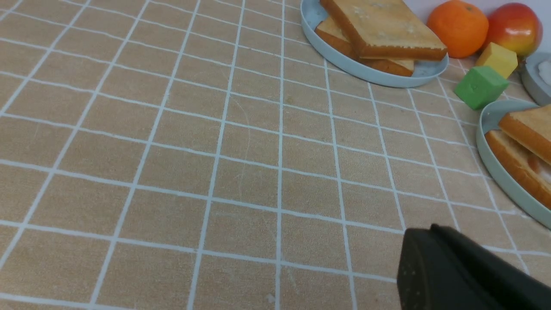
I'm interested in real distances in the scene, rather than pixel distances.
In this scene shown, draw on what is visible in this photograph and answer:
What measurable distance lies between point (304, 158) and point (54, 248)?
0.170 m

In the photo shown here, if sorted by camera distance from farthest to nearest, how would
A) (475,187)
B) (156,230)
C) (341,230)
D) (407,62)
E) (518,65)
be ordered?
(518,65)
(407,62)
(475,187)
(341,230)
(156,230)

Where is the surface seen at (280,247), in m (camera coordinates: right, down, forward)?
(0.001, 0.051, 0.226)

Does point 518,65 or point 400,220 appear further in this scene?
point 518,65

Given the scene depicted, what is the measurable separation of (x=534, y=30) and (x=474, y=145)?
21.9cm

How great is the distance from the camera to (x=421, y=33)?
1.397 feet

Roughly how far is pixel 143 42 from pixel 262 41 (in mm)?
120

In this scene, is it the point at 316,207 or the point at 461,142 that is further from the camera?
the point at 461,142

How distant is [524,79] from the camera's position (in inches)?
19.66

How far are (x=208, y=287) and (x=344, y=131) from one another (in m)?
0.187

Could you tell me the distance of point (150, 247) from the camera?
0.661 ft

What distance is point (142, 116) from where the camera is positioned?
0.273 m

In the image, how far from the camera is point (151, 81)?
30.4 centimetres

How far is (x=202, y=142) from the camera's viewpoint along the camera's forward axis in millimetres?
271

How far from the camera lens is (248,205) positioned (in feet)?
0.794

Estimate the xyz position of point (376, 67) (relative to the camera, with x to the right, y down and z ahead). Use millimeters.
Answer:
(103, -97, 410)

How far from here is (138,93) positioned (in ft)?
0.951

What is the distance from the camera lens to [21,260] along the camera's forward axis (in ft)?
0.582

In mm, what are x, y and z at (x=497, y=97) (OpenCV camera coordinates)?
(243, -68, 431)

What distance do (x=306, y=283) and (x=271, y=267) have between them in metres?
0.021

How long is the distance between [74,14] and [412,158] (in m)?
0.316

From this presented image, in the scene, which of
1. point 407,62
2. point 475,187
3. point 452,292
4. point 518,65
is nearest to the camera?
point 452,292

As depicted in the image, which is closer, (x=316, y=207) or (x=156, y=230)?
(x=156, y=230)
